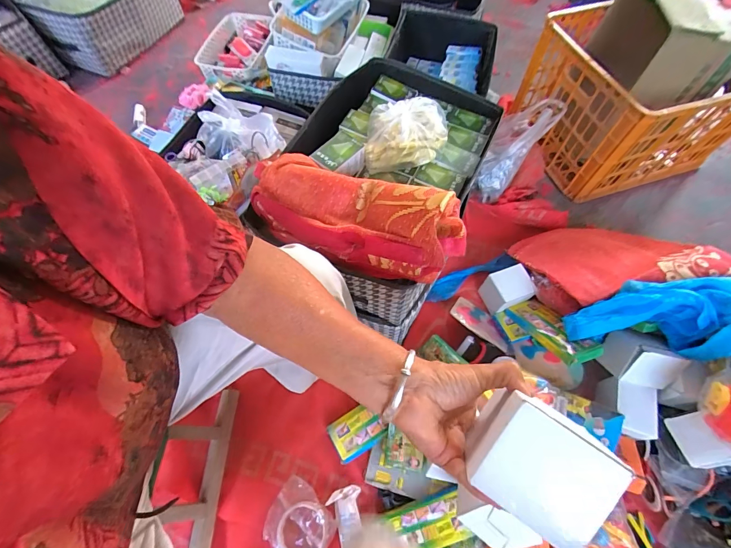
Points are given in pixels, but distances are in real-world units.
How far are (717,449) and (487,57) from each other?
1.032 metres

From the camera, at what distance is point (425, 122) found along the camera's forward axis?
602mm

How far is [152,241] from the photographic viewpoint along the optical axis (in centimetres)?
21.4

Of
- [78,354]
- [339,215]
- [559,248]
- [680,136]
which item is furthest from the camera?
[680,136]

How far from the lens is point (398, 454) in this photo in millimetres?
631

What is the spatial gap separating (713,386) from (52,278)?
0.847 m

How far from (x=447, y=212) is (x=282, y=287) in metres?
0.247

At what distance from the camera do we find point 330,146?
22.51 inches

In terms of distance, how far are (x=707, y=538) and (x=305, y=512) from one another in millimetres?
681

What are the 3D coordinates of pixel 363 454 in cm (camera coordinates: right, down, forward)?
(-0.4, 34.5, 66.9)

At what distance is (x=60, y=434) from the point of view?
172 millimetres

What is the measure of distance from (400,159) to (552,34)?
677mm

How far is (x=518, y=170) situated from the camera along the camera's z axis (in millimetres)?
944

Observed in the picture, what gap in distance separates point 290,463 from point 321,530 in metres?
0.126

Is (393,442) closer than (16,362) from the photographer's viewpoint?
No

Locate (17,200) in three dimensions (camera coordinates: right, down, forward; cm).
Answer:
(-14.7, -3.1, 14.8)

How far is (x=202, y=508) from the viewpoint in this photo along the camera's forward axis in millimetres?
610

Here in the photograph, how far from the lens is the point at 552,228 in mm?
887

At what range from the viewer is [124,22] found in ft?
3.691

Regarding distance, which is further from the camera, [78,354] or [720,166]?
[720,166]

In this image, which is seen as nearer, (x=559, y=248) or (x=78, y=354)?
(x=78, y=354)

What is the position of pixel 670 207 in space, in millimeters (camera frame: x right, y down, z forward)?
(844, -183, 971)

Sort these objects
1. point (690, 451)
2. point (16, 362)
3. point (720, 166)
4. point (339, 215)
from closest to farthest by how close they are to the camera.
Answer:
point (16, 362) < point (339, 215) < point (690, 451) < point (720, 166)
